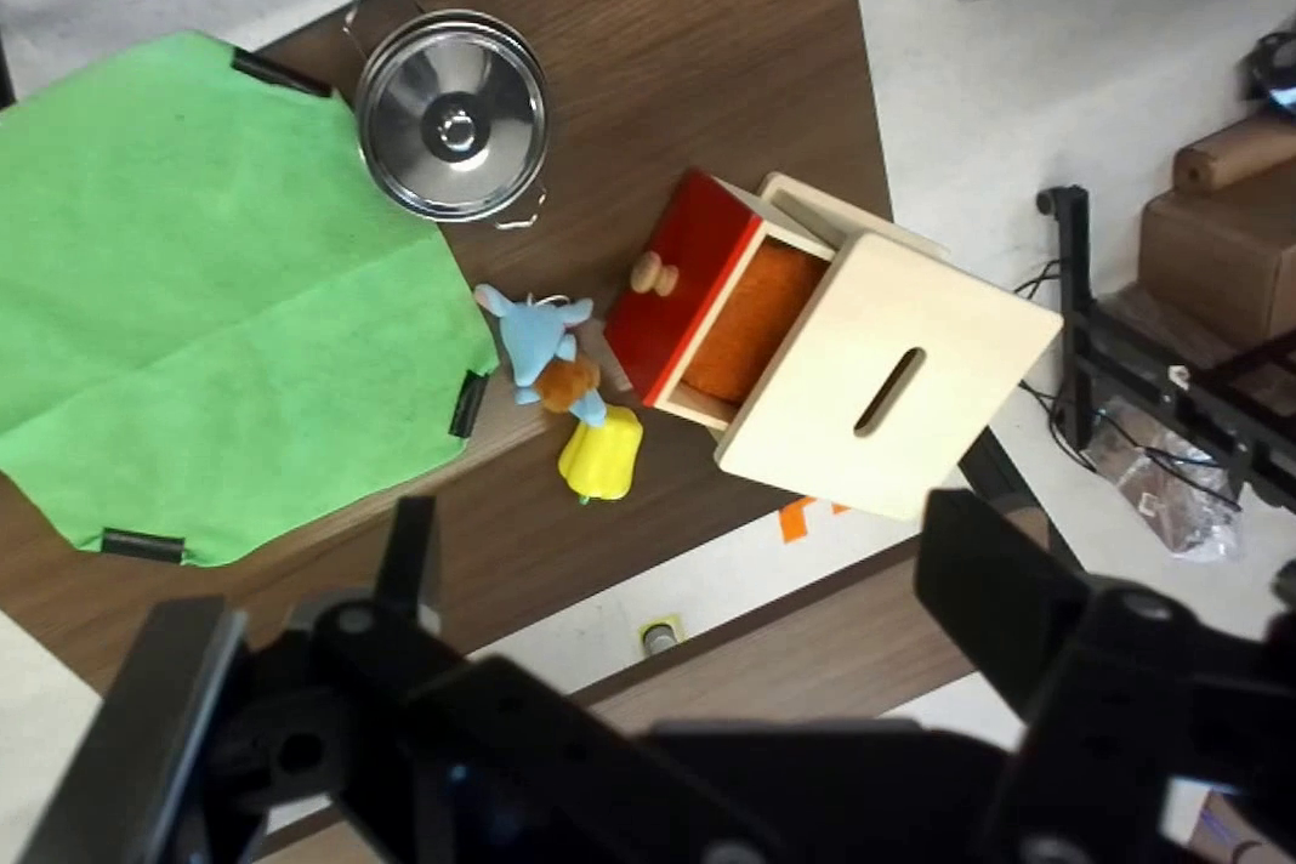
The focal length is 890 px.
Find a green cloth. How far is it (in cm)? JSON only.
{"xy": [180, 322], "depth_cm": 50.0}
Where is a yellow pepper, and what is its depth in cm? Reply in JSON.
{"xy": [596, 465], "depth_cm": 56.9}
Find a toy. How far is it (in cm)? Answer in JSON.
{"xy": [552, 370], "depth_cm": 53.5}
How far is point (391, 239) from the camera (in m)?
0.498
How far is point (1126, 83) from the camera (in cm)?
133.6
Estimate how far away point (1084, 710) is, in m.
0.087
